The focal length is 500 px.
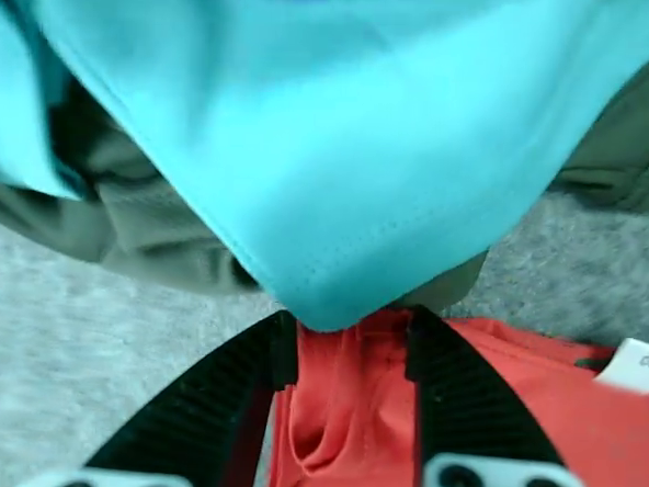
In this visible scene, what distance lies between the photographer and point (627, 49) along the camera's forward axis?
94 mm

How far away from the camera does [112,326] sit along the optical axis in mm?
151

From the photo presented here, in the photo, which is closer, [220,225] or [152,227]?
[220,225]

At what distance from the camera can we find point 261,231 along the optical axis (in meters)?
0.087

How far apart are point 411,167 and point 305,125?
0.064ft

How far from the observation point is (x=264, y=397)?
0.110 metres

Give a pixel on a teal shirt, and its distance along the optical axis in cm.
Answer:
(340, 129), 8.3 cm

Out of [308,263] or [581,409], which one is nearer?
[308,263]

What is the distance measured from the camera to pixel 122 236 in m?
0.114

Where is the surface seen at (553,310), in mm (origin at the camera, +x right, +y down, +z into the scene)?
(63, 19, 140)

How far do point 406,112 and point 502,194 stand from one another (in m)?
0.024

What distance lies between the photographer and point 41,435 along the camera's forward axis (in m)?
0.171

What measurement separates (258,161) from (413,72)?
29 millimetres

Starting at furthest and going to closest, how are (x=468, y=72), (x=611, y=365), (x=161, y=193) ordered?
(x=611, y=365)
(x=161, y=193)
(x=468, y=72)

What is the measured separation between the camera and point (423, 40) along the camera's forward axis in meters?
0.080

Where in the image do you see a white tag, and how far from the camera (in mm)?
(639,365), 131 mm

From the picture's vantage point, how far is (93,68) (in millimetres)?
75

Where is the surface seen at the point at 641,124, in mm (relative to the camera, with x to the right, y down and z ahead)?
(67, -25, 108)

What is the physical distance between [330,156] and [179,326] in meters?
0.091
